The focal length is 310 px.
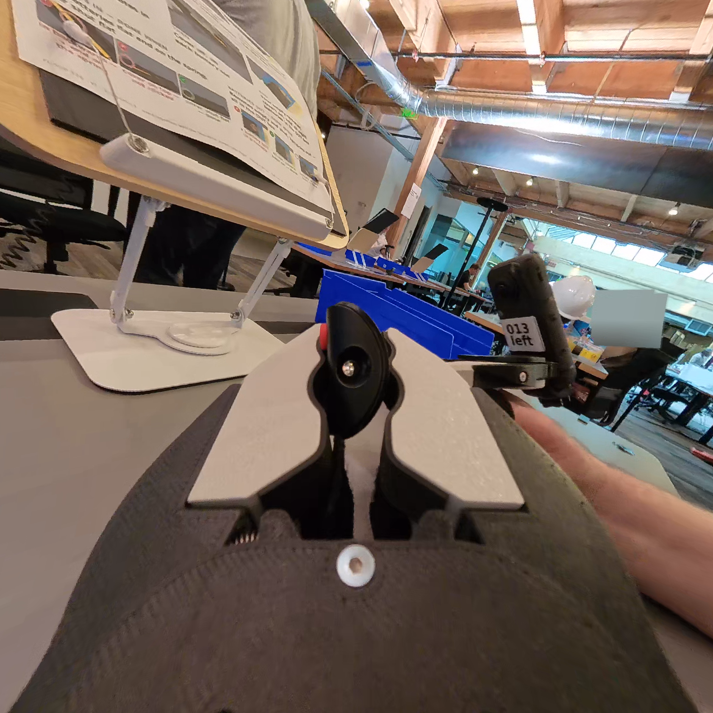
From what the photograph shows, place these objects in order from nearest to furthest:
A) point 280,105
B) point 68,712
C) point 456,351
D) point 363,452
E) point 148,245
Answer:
point 68,712 < point 363,452 < point 280,105 < point 456,351 < point 148,245

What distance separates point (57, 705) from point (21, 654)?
0.128 metres

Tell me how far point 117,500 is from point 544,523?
209 mm

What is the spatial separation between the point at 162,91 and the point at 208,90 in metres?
0.050

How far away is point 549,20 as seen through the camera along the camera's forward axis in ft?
9.011

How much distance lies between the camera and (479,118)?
3546mm

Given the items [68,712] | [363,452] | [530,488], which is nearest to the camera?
[68,712]

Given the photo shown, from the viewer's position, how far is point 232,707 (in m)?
0.037

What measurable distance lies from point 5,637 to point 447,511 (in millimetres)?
173

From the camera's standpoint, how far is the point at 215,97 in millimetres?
284

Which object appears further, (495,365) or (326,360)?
(495,365)

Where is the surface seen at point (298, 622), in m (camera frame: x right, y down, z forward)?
(-0.008, 0.038, 0.043)

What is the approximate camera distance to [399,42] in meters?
3.796

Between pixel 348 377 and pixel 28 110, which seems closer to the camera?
pixel 348 377

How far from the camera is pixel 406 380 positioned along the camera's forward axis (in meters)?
0.095

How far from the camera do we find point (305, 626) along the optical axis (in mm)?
43

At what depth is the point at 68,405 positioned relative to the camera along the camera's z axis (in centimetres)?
21.7

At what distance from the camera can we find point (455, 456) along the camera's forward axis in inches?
2.80

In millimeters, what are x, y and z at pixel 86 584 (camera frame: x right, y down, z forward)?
(-45, 38, 51)

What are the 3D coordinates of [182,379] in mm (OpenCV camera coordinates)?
(-161, 23, 283)

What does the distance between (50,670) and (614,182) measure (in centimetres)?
478.0

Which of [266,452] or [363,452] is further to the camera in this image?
[363,452]

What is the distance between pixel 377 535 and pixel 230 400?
17.0cm
